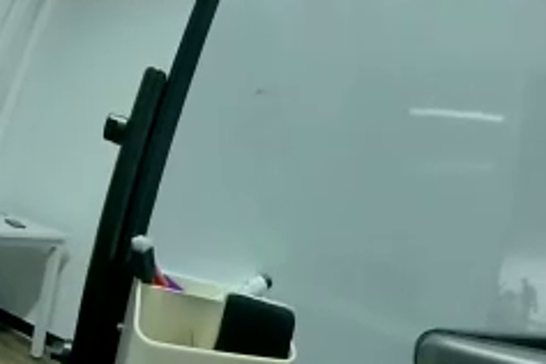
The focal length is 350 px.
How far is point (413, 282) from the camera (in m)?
0.42
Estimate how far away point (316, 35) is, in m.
0.34
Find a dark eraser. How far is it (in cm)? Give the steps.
Position in the image: (256, 328)
Edges: (221, 321), (293, 333)
Span in the image = sqrt((293 - 221)**2 + (333 - 321)**2) = 73 px
Actual span ~ 5.5 cm
Distance from the camera = focal length * actual span / span in the image = 350 * 5.5 / 73 = 26.4 cm
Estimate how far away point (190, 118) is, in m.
0.30
